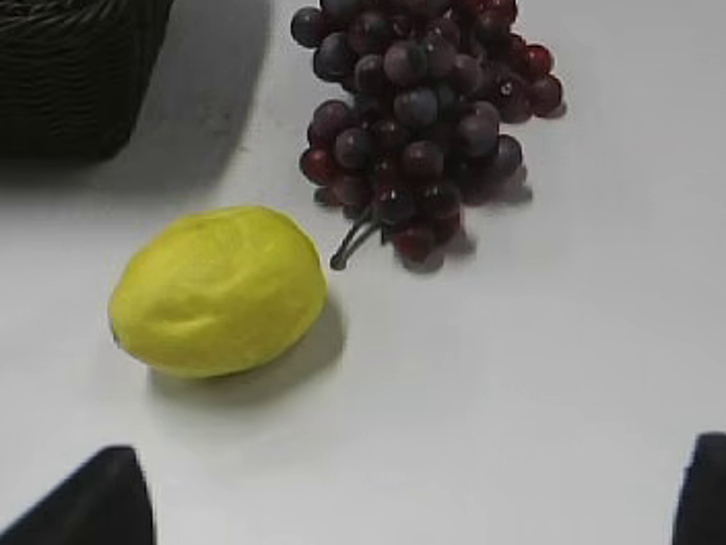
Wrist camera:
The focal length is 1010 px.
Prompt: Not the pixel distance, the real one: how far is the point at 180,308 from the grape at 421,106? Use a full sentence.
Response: A string stretched from the point at 180,308 to the grape at 421,106 would measure 13.4 centimetres.

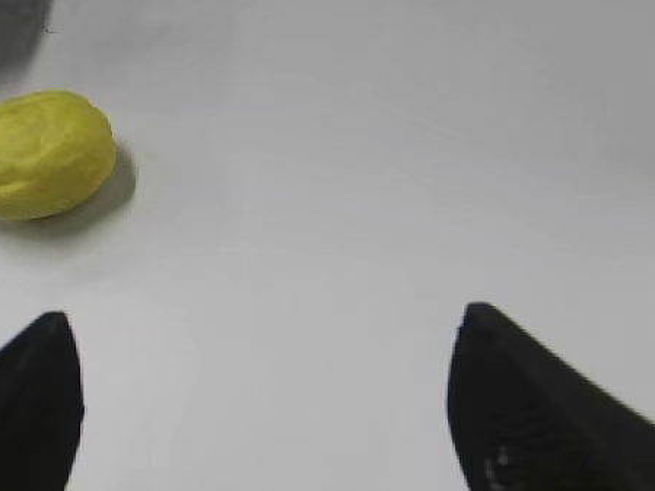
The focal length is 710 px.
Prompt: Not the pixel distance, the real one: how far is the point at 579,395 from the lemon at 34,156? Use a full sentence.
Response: A string stretched from the point at 579,395 to the lemon at 34,156 would measure 29.9 centimetres.

